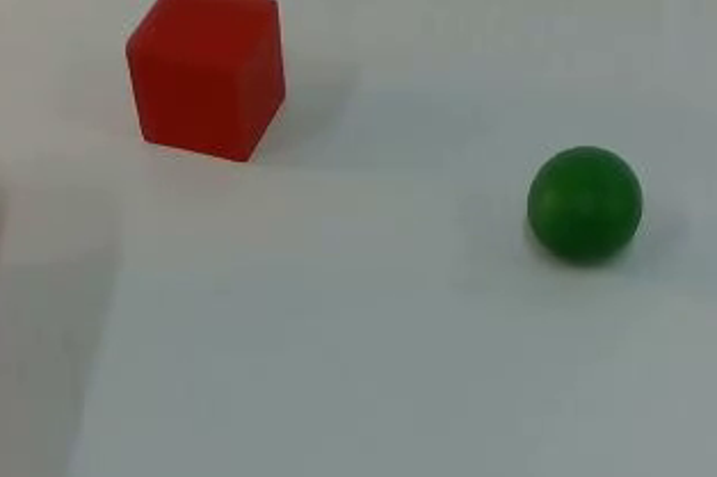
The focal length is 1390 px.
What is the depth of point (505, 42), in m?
0.631
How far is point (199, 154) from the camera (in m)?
0.585
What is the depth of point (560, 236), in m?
0.522
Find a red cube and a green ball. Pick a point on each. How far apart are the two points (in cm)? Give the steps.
Red cube: at (204, 71), depth: about 54.9 cm
Green ball: at (587, 206), depth: about 51.3 cm
Gap in the image plane: about 15.7 cm
Depth gap = 54.9 - 51.3 = 3.6 cm
Straight-line distance = sqrt(gap in the image plane^2 + depth gap^2) = sqrt(15.7^2 + 3.6^2) = 16.1 cm
